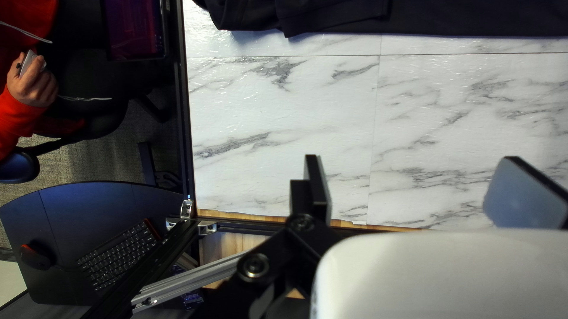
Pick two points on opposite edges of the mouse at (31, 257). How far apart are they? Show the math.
Real span ≈ 9.8 cm
Edges: (19, 249), (48, 268)
Span in pixels = √((48 - 19)² + (268 - 249)²) = 35 px
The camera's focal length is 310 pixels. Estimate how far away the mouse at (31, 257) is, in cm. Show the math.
Depth = focal length · real span / span in pixels = 310 · 9.8 / 35 = 86.8 cm
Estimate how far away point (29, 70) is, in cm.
65.0
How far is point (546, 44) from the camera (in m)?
0.42
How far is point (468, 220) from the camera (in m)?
0.50
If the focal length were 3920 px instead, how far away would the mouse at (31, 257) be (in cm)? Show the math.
Depth = focal length · real span / span in pixels = 3920 · 9.8 / 35 = 1097.6 cm
